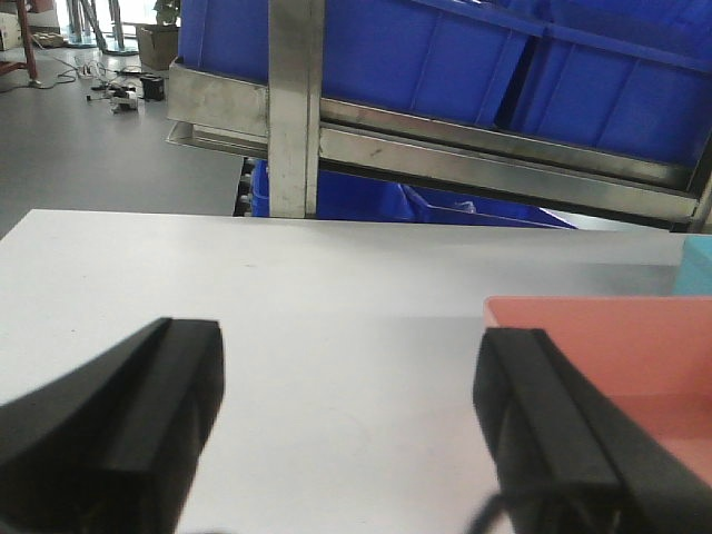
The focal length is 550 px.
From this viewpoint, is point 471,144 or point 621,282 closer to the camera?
point 621,282

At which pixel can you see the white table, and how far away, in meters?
(334, 277), 0.594 meters

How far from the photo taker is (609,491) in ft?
0.239

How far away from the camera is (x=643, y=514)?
0.217ft

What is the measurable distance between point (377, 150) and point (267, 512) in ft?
1.553

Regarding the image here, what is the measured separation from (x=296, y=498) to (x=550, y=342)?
0.297 meters

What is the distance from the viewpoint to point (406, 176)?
0.750m

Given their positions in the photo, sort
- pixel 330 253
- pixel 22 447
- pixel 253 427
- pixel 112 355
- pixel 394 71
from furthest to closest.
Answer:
pixel 394 71 > pixel 330 253 > pixel 253 427 > pixel 112 355 > pixel 22 447

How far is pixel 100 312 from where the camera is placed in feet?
1.663

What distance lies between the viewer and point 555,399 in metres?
0.092

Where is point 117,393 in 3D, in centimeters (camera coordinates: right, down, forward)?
(-3.7, 2.5, 8.8)

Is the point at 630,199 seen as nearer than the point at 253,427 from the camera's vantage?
No

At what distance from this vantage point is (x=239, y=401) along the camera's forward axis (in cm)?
42.5

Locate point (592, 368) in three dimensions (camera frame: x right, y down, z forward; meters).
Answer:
(0.199, 0.103, 0.443)

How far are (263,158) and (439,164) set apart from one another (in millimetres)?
237

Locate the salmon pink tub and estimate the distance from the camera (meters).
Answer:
(634, 340), 0.436 meters

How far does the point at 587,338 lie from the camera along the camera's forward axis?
429 millimetres

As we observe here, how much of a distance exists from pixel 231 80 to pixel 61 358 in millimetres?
381

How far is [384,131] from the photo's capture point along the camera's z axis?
72.8 cm
